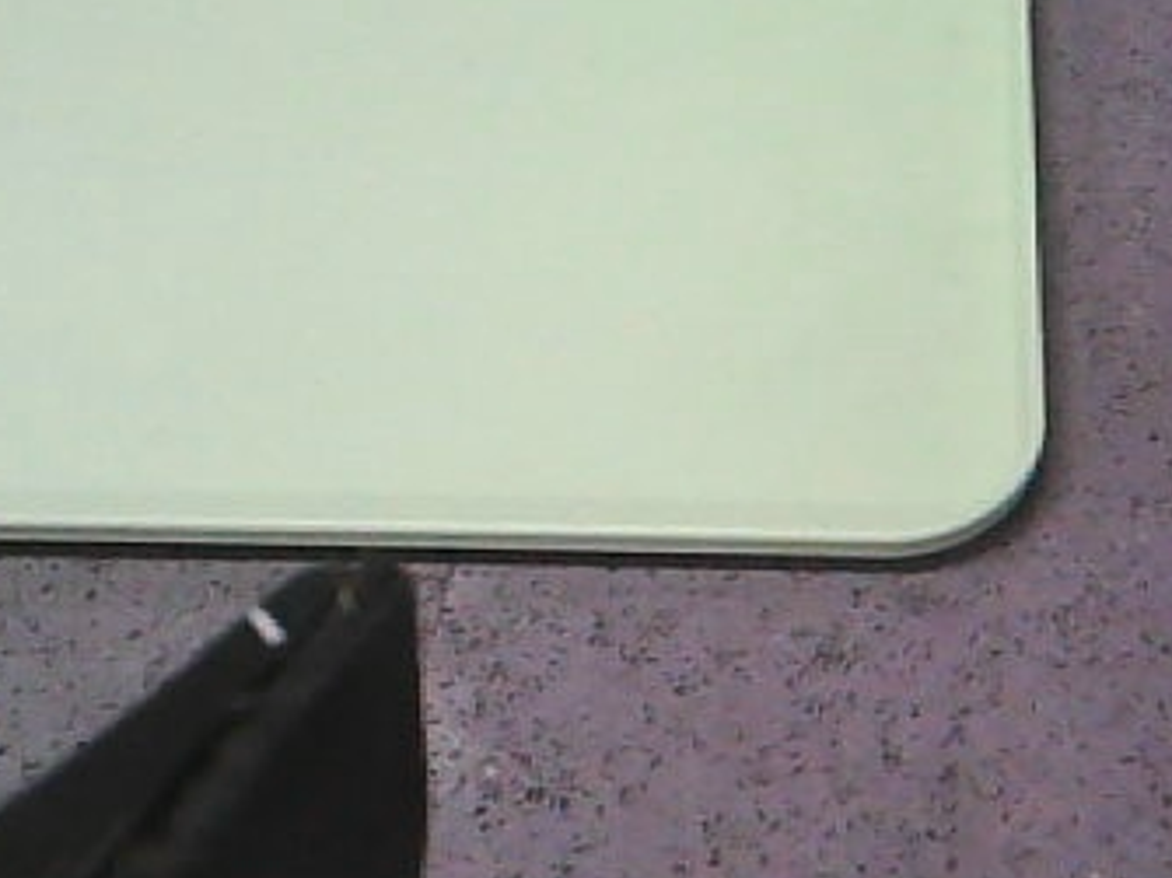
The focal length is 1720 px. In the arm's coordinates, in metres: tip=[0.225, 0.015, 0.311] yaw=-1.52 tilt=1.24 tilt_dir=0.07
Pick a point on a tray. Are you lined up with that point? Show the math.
Tray: at (173, 211)
Going straight down, the gripper lands: below the picture
Gap right in the picture ≈ -0.195 m
Gap up in the picture ≈ 0.283 m
Picture right, in the arm's axes = (cos(yaw), sin(yaw)) = (cos(-1.52), sin(-1.52)) = (0.051, -0.999)
Picture up, in the arm's axes = (-sin(yaw), cos(yaw)) = (0.999, 0.051)
Move = gap right × picture right + gap up × picture up = -0.195 × (0.051, -0.999) + 0.283 × (0.999, 0.051) = (0.273, 0.209) m
Target = tip + move = (0.225, 0.015) + (0.273, 0.209) = (0.498, 0.224) m
Distance to move = √(0.273² + 0.209²) = 0.344 m
Lined up (within 0.02 m)? 0.344 ≥ 0.02, so no
